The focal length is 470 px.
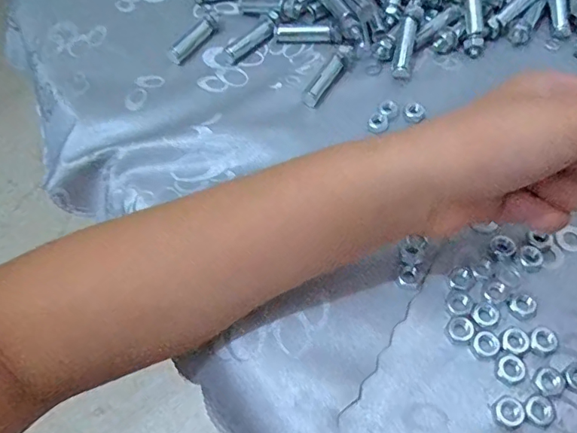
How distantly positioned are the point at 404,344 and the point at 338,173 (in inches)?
3.78

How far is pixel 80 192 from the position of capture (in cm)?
33.1

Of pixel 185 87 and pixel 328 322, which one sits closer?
pixel 328 322

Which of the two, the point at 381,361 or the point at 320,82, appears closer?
the point at 381,361

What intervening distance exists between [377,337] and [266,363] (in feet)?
0.189

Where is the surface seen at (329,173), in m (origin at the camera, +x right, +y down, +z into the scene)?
(0.018, -0.018, 0.202)

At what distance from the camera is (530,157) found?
17.8 centimetres

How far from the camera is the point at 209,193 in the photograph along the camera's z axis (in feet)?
0.732

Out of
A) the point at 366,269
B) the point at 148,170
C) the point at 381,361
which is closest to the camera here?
the point at 381,361

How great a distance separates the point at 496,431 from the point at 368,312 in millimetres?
80

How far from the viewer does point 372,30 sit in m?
0.342

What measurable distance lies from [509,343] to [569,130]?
109 mm

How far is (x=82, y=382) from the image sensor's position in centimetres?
21.9

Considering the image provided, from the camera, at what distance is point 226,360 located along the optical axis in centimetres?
24.3

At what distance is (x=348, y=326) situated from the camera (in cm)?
24.2

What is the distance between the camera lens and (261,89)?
33.4cm

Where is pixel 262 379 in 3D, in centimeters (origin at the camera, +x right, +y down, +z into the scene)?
(-1.3, 8.2, 23.7)

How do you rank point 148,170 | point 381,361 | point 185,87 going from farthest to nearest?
1. point 185,87
2. point 148,170
3. point 381,361

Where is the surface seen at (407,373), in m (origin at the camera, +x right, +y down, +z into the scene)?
(0.059, 0.077, 0.227)

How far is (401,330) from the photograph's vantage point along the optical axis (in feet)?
0.778

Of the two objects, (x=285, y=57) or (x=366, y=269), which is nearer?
(x=366, y=269)

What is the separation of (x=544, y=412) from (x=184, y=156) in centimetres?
24.6

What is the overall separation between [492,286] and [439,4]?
22.6cm
